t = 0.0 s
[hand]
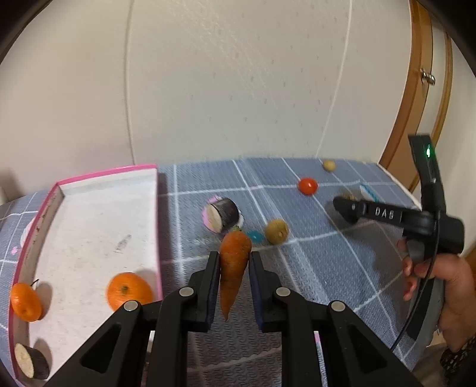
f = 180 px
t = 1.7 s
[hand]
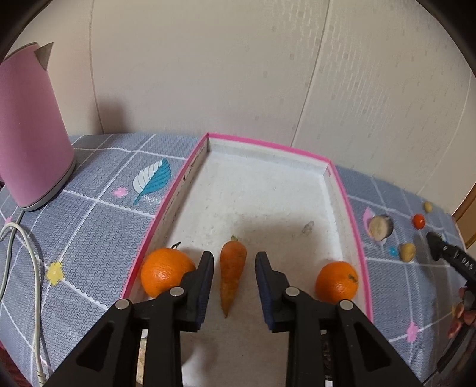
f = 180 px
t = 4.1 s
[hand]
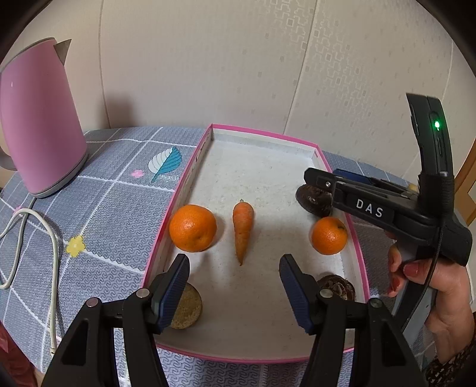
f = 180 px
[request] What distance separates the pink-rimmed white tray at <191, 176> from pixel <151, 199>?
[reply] 5.4cm
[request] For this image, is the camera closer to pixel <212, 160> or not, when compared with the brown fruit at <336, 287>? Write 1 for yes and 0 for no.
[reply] 0
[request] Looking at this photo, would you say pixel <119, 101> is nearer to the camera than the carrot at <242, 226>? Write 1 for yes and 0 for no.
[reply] 0
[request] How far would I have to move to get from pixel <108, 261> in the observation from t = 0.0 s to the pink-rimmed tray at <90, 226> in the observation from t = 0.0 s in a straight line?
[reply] 6.5cm
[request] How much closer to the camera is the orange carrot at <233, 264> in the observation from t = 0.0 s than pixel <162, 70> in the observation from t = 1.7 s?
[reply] 9.9cm
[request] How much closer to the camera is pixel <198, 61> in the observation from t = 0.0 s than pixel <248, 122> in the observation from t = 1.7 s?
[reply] 7.0cm
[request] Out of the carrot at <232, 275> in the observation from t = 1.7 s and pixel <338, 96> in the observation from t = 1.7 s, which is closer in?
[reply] the carrot at <232, 275> in the observation from t = 1.7 s
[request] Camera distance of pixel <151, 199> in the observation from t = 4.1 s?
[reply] 19.7cm
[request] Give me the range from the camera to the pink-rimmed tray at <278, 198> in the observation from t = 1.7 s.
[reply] 20.9cm
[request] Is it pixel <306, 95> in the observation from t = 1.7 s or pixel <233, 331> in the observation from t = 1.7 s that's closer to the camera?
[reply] pixel <233, 331> in the observation from t = 1.7 s
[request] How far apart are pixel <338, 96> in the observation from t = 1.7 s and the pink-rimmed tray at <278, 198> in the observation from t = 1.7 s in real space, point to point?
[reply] 19.2cm
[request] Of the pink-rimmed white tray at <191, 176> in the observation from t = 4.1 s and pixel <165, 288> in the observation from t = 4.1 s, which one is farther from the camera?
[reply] the pink-rimmed white tray at <191, 176> in the observation from t = 4.1 s
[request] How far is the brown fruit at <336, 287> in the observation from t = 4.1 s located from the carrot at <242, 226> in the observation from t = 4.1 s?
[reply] 10.3cm
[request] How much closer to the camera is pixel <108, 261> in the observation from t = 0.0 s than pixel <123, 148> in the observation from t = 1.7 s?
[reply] 9.8cm
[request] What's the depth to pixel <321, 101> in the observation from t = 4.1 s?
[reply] 26.5cm
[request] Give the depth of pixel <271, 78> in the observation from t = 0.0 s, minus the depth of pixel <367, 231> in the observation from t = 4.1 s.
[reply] 4.0cm
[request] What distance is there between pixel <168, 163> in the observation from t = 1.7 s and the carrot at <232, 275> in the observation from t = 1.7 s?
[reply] 17.6cm
